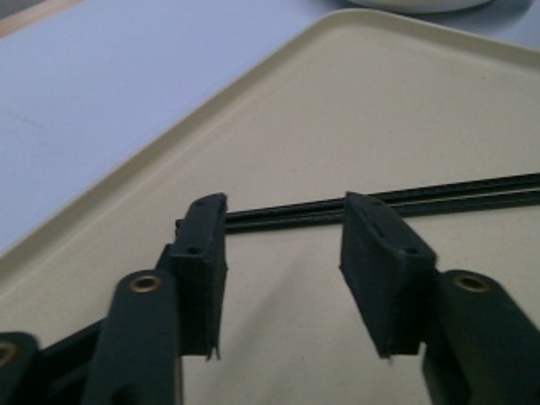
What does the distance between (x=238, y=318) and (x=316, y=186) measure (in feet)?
0.244

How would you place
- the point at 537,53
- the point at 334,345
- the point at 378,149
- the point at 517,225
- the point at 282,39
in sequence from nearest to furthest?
the point at 334,345
the point at 517,225
the point at 378,149
the point at 537,53
the point at 282,39

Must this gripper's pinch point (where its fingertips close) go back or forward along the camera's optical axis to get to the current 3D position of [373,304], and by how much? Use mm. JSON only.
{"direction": "back", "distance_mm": 31}

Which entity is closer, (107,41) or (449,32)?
(449,32)

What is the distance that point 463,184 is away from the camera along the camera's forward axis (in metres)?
0.176

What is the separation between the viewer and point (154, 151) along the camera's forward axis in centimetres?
19.1

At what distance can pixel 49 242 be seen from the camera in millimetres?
161

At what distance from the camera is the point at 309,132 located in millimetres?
205

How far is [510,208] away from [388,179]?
5.3cm

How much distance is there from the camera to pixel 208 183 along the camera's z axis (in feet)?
0.607

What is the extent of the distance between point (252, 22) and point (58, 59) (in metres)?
0.153

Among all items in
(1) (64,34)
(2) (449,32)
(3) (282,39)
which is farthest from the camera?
(1) (64,34)

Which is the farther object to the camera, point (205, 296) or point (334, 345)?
point (334, 345)

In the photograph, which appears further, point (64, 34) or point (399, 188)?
point (64, 34)

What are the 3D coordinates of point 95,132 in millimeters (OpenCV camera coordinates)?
(-106, -42, 215)

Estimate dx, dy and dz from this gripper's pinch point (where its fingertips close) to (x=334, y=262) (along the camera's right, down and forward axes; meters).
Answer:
(0.025, 0.018, 0.042)

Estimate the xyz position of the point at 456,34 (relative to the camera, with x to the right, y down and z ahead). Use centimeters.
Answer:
(12.0, -10.8, 24.2)

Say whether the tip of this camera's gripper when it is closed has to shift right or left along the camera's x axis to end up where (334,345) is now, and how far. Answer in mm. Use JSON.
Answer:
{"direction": "right", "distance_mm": 21}

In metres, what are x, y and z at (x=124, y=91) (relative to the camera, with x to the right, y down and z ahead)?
(-0.098, -0.074, 0.239)

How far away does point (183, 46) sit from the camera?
272 millimetres

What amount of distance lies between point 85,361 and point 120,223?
0.369 ft

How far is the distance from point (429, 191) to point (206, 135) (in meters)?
0.119

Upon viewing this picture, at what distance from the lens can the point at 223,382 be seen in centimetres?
12.8

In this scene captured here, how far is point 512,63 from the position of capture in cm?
23.1

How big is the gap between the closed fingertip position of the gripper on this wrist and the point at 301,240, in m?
0.051

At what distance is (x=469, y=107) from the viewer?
21.3cm

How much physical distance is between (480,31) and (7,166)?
12.68 inches
